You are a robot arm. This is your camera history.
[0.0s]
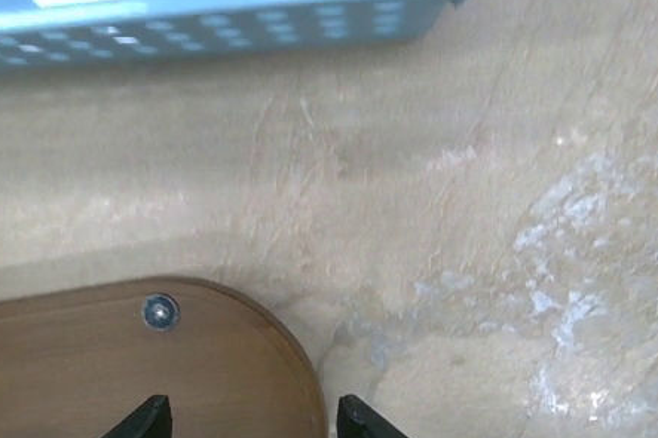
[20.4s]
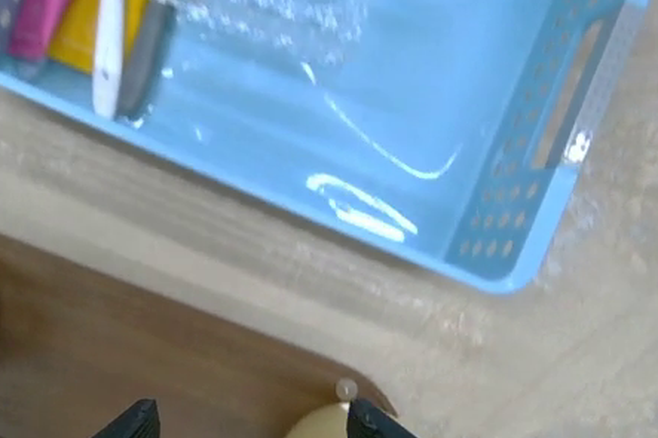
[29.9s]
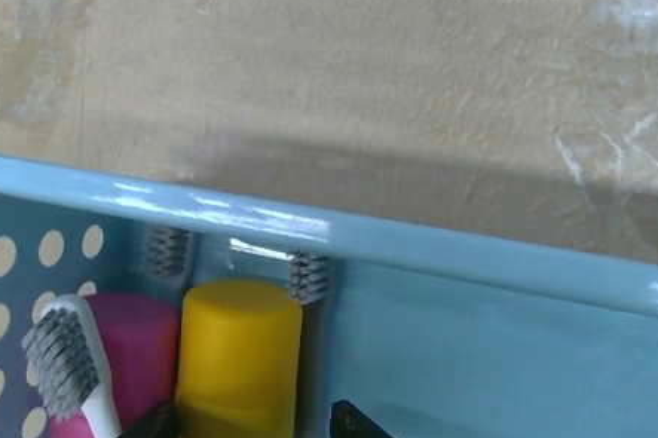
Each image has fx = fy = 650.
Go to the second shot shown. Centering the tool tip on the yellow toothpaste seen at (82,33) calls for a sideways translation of 91 mm left.
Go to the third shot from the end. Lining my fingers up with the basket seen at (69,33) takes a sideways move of 44 mm left.
